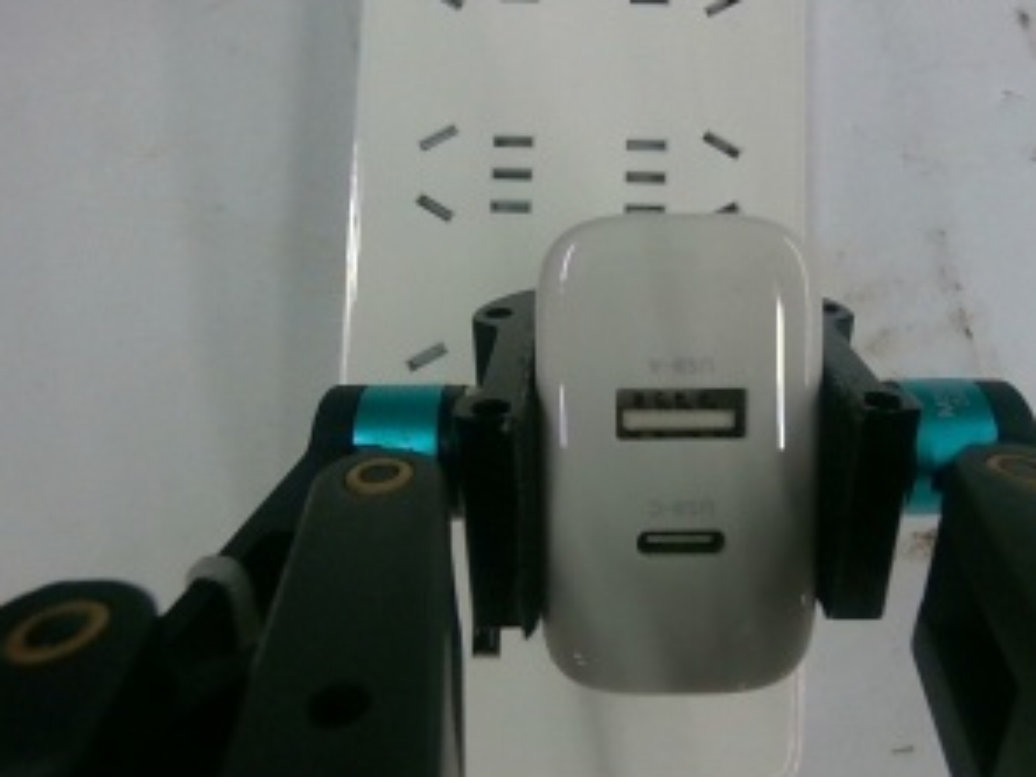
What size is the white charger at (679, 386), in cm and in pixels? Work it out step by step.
Physical size ~ 5.9 cm
Opposite edges: (679, 218), (679, 691)
Size in the image = 691 - 218 = 473 px
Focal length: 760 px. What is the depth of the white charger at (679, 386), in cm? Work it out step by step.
Distance = focal length * physical size / size in the image = 760 * 5.9 / 473 = 9.5 cm
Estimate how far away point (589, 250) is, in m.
0.095
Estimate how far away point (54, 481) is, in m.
0.168
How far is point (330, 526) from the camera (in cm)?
6.8
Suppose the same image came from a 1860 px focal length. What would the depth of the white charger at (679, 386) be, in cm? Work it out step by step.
Distance = focal length * physical size / size in the image = 1860 * 5.9 / 473 = 23.2 cm
